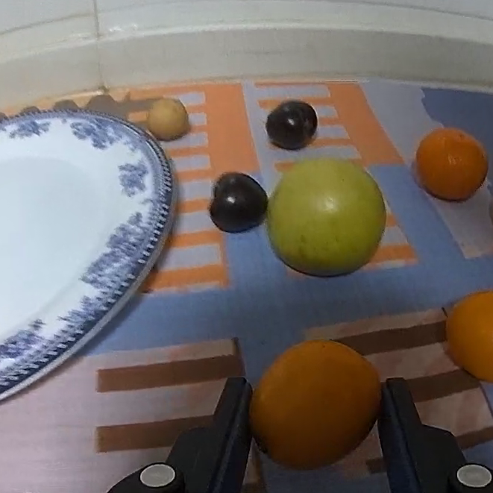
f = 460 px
Please work out how wide the green apple near (326, 216) is. Answer in a sentence. Answer: The span of the green apple near (326, 216) from edge to edge is 1.9 inches.
Tell me the distance from the camera to the blue-patterned plate. Answer in a sentence. Answer: The blue-patterned plate has a depth from the camera of 7.4 inches.
Does the width of the orange fruit near (313, 405) exceed 0.7 inches? True or false? Answer: True.
